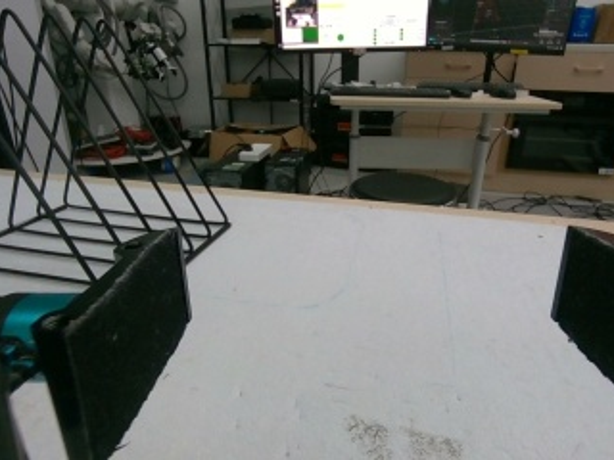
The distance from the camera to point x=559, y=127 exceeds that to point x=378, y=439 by 2.17 m.
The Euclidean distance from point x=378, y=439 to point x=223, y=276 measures 0.17 m.
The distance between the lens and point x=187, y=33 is 3.25 m.
